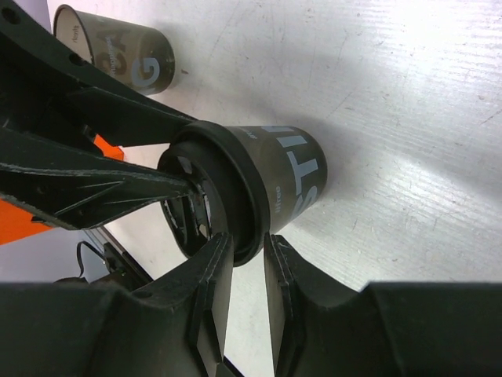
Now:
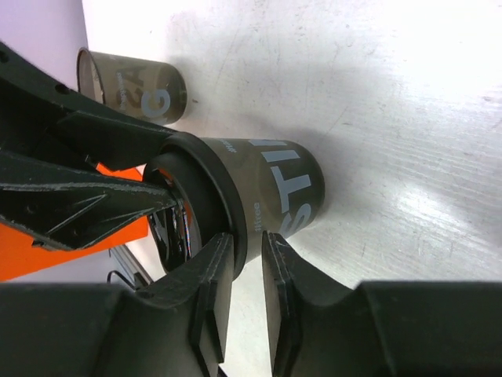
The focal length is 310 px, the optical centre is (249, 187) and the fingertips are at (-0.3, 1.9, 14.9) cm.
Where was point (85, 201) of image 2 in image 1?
[99, 185]
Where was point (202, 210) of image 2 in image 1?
[228, 200]
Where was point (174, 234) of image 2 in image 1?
[192, 220]
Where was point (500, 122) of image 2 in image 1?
[489, 119]
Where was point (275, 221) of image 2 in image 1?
[290, 203]
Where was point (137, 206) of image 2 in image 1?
[153, 193]
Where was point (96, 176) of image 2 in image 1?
[119, 163]
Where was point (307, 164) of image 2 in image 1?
[313, 148]
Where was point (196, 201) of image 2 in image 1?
[223, 191]
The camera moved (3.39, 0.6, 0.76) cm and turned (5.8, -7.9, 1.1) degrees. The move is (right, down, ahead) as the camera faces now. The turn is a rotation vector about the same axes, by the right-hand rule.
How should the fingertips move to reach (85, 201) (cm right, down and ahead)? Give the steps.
Same point in image 1: (99, 185)
Lens distortion: small
With the camera's turn undone = (99, 185) rotated by (-5.8, 7.9, -1.1) degrees = (148, 218)
Disparity in x = 148 - 85 = 63 px
Pixels from centre = 148 - 249 = -101 px
Depth = (focal length × move right - pixels from centre × move ahead) / disparity = (310 × 3.39 - (-101) × 0.76) / 63 = (1050.9 - (-76.76)) / 63 = 1127.66 / 63 = 17.9 cm
Right of the camera = (x - centre x) × depth / focal length = (85 - 249) × 17.9 / 310 = -9.5 cm
Down from the camera = (y - centre y) × depth / focal length = (201 - 187) × 17.9 / 310 = 0.8 cm
Offset = (right, down, depth) - fingertips = (-9.5, 0.8, 17.9) - (-0.3, 1.9, 14.9) = (-9.2, -1.1, 3.0) cm
Between the fingers? no
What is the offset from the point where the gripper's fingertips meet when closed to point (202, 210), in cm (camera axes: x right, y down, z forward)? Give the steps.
Same point in image 1: (228, 200)
Lens distortion: small
With the camera's turn undone = (228, 200) rotated by (-5.8, 7.9, -1.1) degrees = (271, 232)
Disparity in x = 271 - 202 = 69 px
Pixels from centre = 271 - 249 = 22 px
Depth = (focal length × move right - pixels from centre × move ahead) / disparity = (310 × 3.39 - 22 × 0.76) / 69 = (1050.9 - 16.72) / 69 = 1034.18 / 69 = 15.0 cm
Right of the camera = (x - centre x) × depth / focal length = (202 - 249) × 15.0 / 310 = -2.3 cm
Down from the camera = (y - centre y) × depth / focal length = (210 - 187) × 15.0 / 310 = 1.1 cm
Offset = (right, down, depth) - fingertips = (-2.3, 1.1, 15.0) - (-0.3, 1.9, 14.9) = (-2.0, -0.8, 0.1) cm
Between the fingers? maybe
